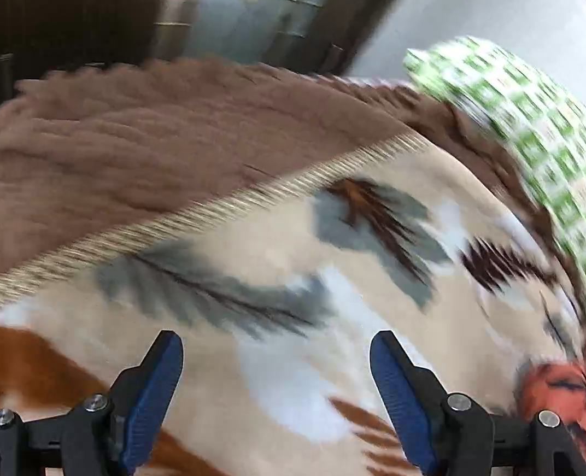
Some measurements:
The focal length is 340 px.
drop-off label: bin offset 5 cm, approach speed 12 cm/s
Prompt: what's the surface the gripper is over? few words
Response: a bed with leaf-print bedding

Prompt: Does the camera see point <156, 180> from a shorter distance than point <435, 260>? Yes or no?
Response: Yes

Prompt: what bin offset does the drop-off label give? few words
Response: 5 cm

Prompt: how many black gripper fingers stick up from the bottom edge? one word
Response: Two

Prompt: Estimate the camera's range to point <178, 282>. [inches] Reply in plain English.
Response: It's 6.0 inches away.

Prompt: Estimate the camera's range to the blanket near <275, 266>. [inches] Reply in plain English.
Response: It's 7.3 inches away.

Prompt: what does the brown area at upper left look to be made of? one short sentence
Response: It looks like soft, ruffled fabric.

